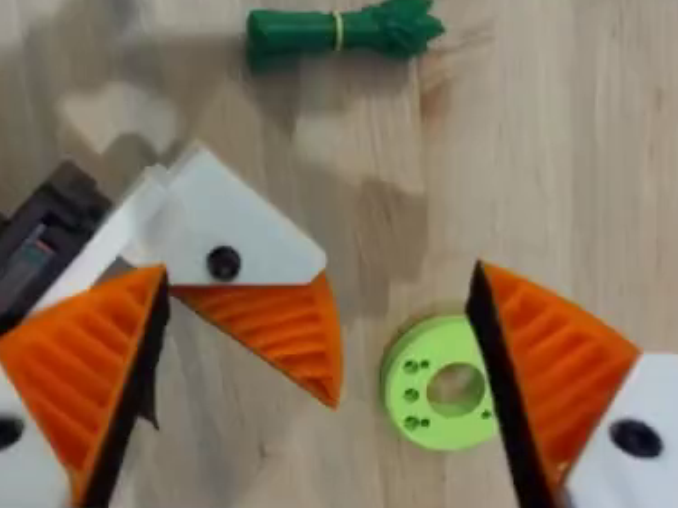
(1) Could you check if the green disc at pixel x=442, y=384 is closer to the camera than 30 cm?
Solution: No.
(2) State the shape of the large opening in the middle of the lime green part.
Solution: Round, like a circle.
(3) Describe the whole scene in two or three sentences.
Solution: A wooden surface is seen from above, with a dark green bundle held by a band near the top and a lime green disc with holes lower down. Orange ribbed gripper fingers with white mounts reach in from the left and right edges. Another white and orange finger and a black device are also visible on the left.
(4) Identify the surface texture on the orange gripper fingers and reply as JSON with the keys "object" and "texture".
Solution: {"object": "orange gripper fingers", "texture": "ribbed"}
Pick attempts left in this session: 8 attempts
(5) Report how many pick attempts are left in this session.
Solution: There are 8 attempts left in this session.
